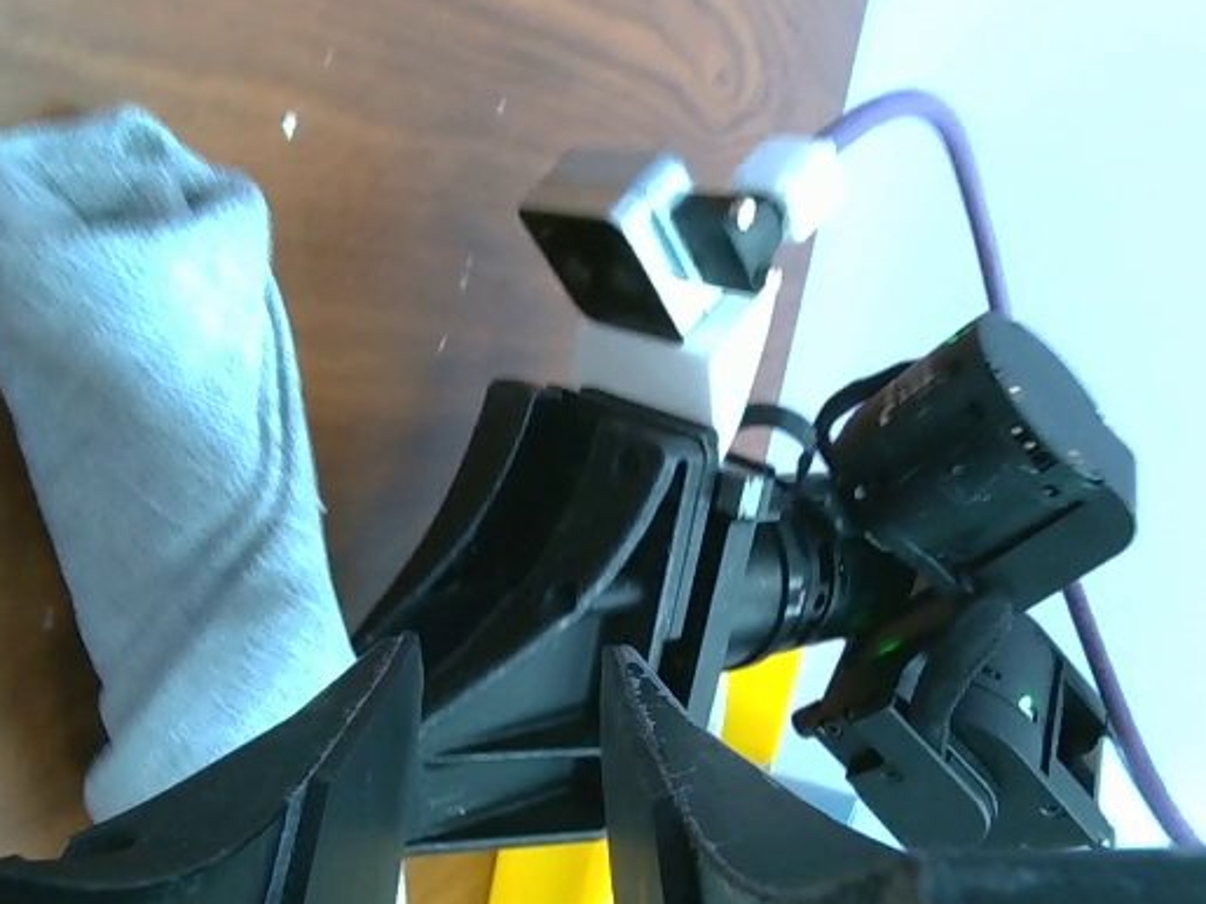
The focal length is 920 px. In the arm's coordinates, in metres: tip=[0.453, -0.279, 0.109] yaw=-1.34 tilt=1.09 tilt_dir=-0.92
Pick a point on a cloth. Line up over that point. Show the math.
Cloth: pixel (108, 256)
Spot straight below the gripper: (263, 573)
Offset right in the picture ≈ -0.009 m
Offset up in the picture ≈ 0.059 m
Picture right, in the arm's axes = (cos(yaw), sin(yaw)) = (cos(-1.34), sin(-1.34)) = (0.229, -0.973)
Picture up, in the arm's axes = (-sin(yaw), cos(yaw)) = (0.973, 0.229)
Move = offset right × picture right + offset up × picture up = -0.009 × (0.229, -0.973) + 0.059 × (0.973, 0.229) = (0.055, 0.022) m
Goal = tip + move = (0.453, -0.279) + (0.055, 0.022) = (0.508, -0.257) m
Distance to move = √(0.055² + 0.022²) = 0.059 m
Lined up to begin with (within 0.02 m)? 0.059 ≥ 0.02, so no
